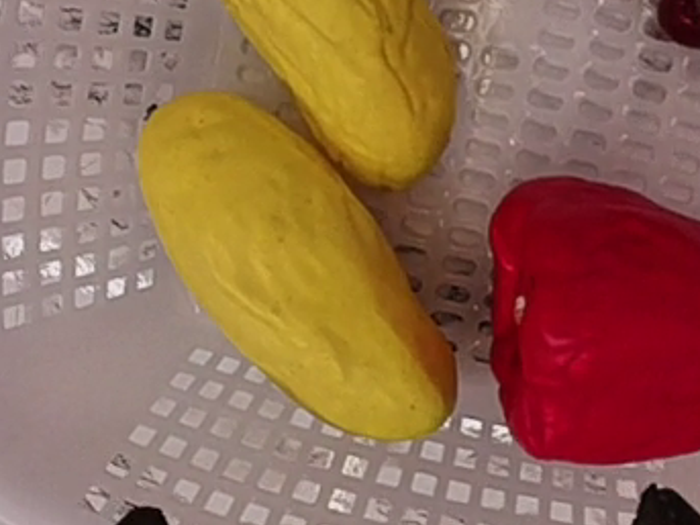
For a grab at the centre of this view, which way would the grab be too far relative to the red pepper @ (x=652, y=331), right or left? left
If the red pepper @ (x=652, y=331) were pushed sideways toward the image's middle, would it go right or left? left
